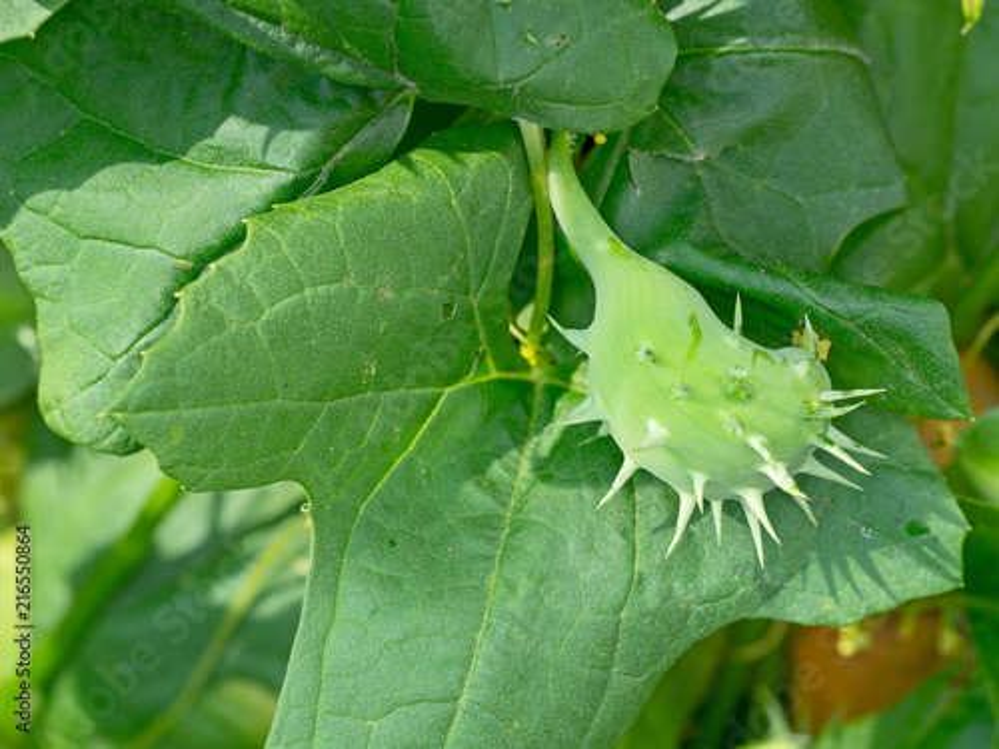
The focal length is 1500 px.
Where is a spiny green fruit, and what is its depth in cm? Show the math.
Position in the image: (694, 382)
Opposite edges: (550, 158), (814, 522)
Size in the image = √((814 - 550)² + (522 - 158)²) = 450 px
Physical size ≈ 6.0 cm
Depth = focal length × physical size / size in the image = 1500 × 6.0 / 450 = 20.0 cm
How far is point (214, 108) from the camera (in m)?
0.215
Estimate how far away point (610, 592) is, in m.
0.214
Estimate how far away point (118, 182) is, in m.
0.214
